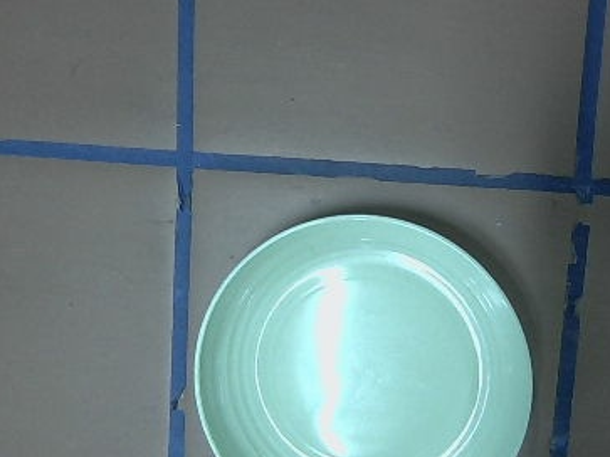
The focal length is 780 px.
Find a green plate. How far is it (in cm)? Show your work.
Location: (362, 378)
Edges: (195, 380), (531, 380)
Size in pixels = 531 - 195 = 336 px
True size ≈ 20.6 cm
Distance from the camera = focal length * true size / size in pixels = 780 * 20.6 / 336 = 47.8 cm
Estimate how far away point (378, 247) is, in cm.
47.4
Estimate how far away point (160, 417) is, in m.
0.509
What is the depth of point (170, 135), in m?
0.484
